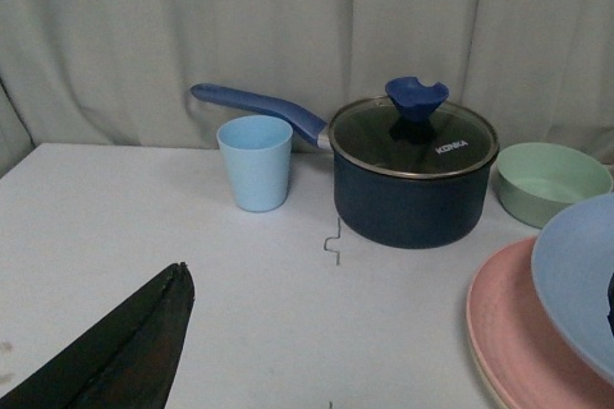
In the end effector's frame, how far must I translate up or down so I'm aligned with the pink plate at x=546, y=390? 25.0 cm down
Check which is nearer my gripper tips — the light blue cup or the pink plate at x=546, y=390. the pink plate
